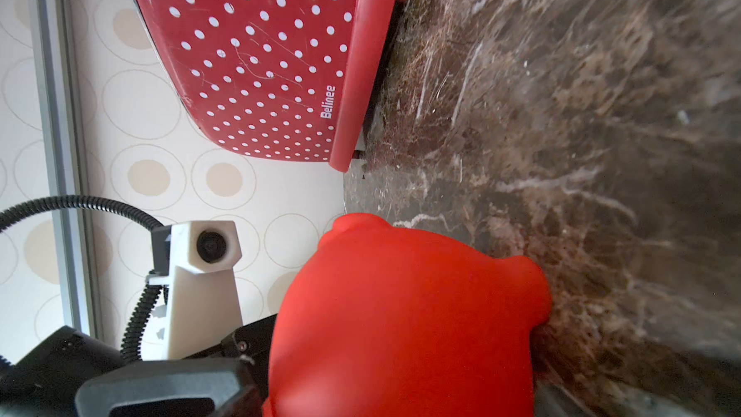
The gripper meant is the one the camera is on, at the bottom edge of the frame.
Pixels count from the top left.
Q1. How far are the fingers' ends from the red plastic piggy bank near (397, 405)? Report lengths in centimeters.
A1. 1.5 cm

